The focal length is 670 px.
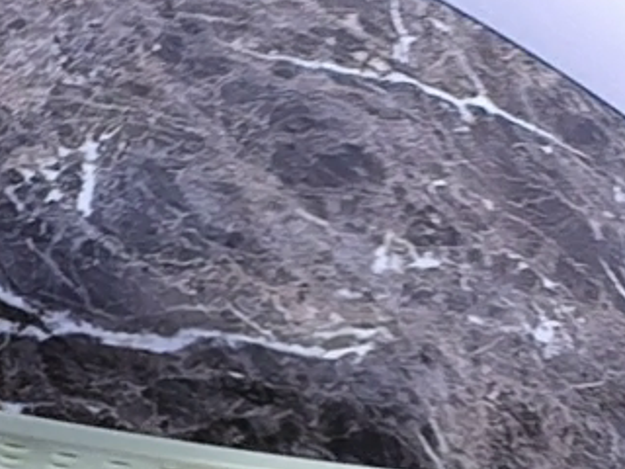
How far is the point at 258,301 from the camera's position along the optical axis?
0.969 ft

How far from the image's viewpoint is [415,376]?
317mm

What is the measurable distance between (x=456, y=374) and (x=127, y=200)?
0.181 m

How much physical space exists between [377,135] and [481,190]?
0.244 feet

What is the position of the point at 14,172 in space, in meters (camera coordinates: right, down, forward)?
(-0.127, -0.029, 0.268)

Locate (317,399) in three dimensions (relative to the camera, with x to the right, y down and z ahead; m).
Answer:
(0.002, 0.072, 0.287)

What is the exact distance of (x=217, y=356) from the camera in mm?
274

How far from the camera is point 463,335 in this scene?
1.127 ft

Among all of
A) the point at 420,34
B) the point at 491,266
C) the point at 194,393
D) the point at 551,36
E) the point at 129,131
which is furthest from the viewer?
the point at 551,36

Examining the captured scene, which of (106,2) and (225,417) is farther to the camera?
(106,2)

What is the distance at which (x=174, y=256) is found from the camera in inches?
11.26

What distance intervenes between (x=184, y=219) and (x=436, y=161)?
16.6cm

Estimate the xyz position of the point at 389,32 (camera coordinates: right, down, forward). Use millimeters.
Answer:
(51, -134, 429)

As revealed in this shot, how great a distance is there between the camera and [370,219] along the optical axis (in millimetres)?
347

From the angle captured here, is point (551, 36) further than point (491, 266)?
Yes

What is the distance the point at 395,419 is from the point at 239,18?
23.4 cm

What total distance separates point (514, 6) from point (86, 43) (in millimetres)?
349

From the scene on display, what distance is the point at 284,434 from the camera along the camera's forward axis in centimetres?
27.3

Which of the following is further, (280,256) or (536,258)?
(536,258)

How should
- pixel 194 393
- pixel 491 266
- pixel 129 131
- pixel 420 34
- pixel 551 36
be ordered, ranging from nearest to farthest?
pixel 194 393, pixel 129 131, pixel 491 266, pixel 420 34, pixel 551 36

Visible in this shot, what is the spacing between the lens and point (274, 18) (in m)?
0.384

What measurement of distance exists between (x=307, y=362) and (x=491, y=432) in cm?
10.8

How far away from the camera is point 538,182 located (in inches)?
17.06
